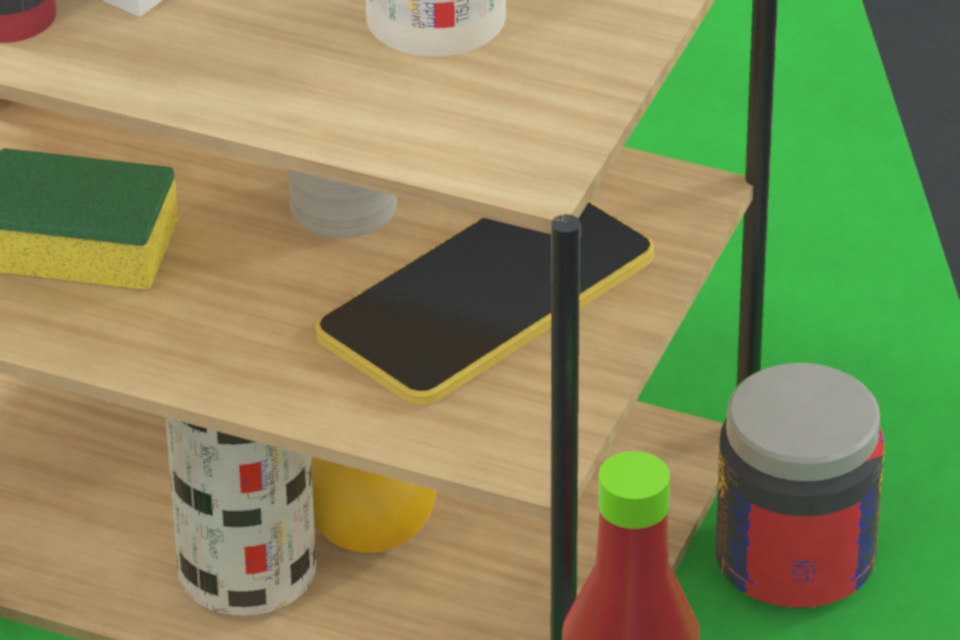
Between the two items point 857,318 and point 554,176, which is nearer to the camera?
point 554,176

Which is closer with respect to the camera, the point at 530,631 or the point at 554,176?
the point at 554,176

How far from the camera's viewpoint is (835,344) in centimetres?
211.8

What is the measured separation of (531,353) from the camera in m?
1.851

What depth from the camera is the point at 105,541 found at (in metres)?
1.994

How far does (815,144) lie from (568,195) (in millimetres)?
595

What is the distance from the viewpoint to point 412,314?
186.1 cm

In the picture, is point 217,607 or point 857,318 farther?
point 857,318

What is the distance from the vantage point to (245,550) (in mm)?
1917

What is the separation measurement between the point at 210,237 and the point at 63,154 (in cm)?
10.1

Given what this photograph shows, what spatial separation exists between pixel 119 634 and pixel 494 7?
390 mm

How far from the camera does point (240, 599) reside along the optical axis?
1937 mm

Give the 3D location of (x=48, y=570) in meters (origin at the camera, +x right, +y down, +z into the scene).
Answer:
(-0.213, 0.124, 1.979)

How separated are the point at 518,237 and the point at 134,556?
259mm

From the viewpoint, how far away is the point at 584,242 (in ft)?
6.235

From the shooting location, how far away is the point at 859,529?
1937 millimetres

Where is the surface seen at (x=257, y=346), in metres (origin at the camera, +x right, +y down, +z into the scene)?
(-0.103, 0.012, 1.857)
